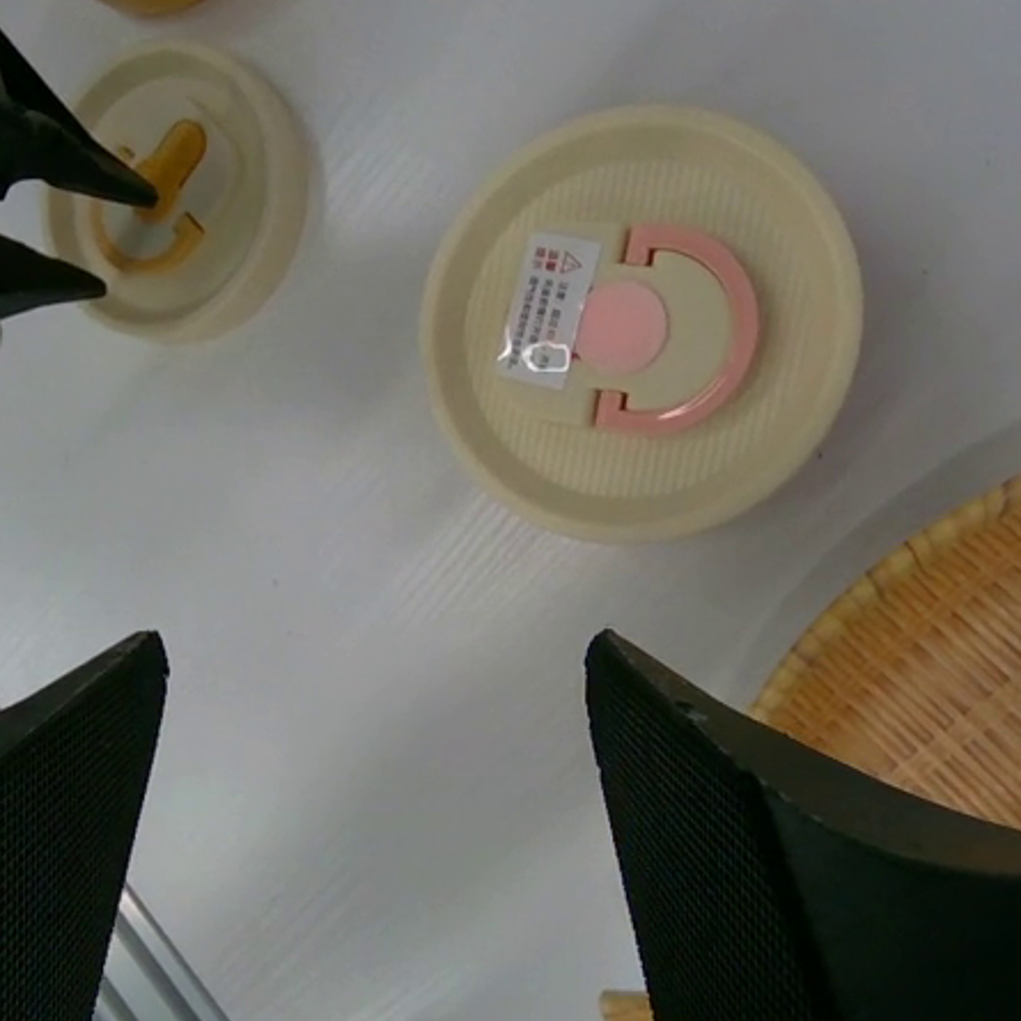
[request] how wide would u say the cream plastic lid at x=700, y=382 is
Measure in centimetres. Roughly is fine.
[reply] 11 centimetres or so.
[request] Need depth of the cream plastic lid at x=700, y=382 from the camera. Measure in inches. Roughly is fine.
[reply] About 9 inches.
